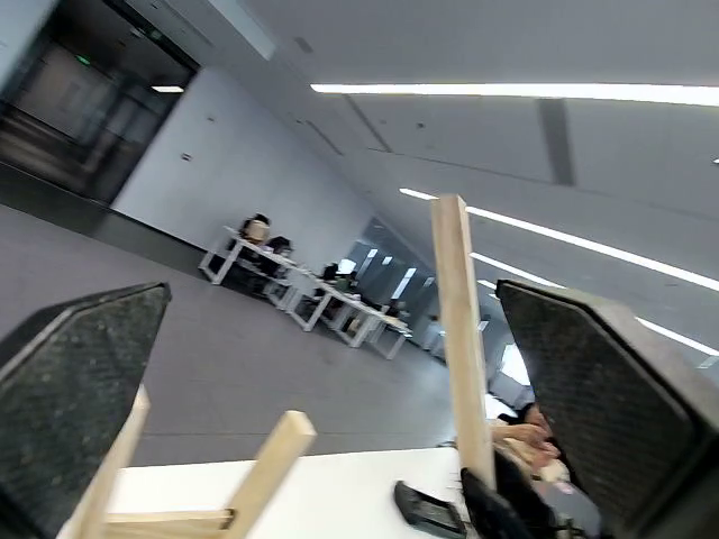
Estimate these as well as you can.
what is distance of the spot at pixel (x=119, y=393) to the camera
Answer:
Approx. 7.5 centimeters.
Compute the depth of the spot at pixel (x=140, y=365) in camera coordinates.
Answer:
Approx. 8.4 centimeters.
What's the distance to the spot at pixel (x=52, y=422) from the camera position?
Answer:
Approx. 5.6 centimeters.
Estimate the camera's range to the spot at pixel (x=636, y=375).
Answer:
Approx. 5.2 centimeters.
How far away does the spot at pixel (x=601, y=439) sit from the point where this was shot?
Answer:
Approx. 5.8 centimeters.
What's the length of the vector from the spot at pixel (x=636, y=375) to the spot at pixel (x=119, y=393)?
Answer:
Approx. 9.9 centimeters.
